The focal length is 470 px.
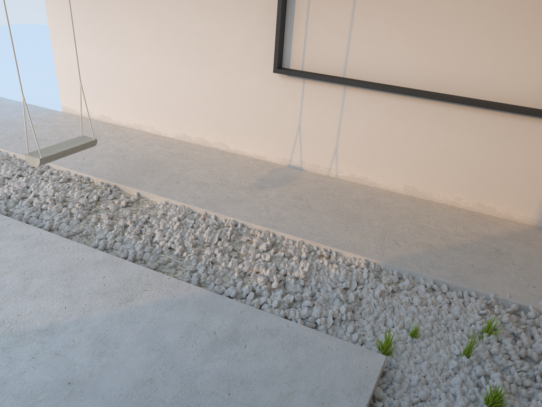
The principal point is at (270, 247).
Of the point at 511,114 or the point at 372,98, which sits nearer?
the point at 511,114

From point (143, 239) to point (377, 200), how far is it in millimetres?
1743

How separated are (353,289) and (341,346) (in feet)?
1.98

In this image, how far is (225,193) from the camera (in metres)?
3.44

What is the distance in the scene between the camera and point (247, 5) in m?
3.53

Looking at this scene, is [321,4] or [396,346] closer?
[396,346]

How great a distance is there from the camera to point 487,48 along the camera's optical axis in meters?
2.96

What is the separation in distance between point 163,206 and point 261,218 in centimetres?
70

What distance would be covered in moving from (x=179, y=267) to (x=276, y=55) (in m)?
1.85

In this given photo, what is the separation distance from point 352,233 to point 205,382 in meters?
1.59

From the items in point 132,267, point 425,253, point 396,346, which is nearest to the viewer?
point 396,346

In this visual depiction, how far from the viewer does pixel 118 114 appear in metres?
4.57

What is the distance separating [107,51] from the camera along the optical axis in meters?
4.30

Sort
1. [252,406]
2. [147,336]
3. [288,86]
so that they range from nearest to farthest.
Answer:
[252,406], [147,336], [288,86]

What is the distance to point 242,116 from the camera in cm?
397

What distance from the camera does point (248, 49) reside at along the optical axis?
12.1 ft

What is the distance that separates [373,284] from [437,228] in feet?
2.89

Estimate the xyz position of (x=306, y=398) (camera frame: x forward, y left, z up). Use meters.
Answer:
(1.76, -0.13, -0.57)

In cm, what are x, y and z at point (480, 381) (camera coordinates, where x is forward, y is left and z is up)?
(201, -90, -58)

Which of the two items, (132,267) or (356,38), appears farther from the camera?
(356,38)

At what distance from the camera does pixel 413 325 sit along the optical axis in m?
2.31

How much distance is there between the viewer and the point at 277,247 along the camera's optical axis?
9.58ft

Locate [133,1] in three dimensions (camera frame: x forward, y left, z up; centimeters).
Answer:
(395, 116, 207)
